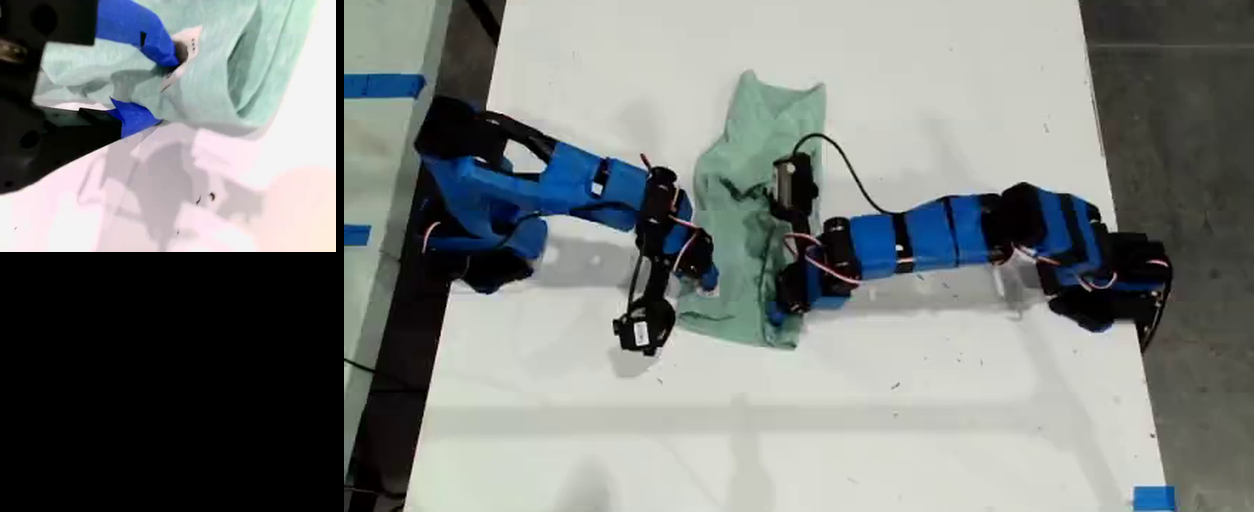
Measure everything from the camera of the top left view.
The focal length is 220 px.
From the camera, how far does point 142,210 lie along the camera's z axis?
0.114m

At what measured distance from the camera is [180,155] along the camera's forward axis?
0.105 meters

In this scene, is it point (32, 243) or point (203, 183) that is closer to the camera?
point (203, 183)

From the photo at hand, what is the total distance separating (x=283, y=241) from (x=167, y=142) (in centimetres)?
6.2

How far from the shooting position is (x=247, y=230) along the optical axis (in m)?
0.085

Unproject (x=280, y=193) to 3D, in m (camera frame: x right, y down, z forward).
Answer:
(0.035, 0.028, 0.080)

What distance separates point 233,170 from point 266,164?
0.013m

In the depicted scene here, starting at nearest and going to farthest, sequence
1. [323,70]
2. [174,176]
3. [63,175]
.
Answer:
[323,70], [174,176], [63,175]

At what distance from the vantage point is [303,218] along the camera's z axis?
0.248ft

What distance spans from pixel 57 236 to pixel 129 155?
0.277 feet

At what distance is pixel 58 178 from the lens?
0.156m

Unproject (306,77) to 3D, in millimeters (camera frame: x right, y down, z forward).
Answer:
(43, -17, 79)

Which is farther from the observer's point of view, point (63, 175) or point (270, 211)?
point (63, 175)

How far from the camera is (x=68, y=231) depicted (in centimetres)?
14.4

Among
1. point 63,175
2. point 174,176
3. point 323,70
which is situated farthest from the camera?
point 63,175

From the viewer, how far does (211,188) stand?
0.094 metres

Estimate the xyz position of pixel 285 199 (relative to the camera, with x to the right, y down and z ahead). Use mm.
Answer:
(36, 29, 79)

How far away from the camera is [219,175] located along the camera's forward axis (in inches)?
3.66

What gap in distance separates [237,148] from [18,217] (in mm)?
185

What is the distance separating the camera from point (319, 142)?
0.075m

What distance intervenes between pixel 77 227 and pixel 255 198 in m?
0.112

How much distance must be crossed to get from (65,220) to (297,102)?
153 mm

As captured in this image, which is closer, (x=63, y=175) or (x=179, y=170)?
(x=179, y=170)
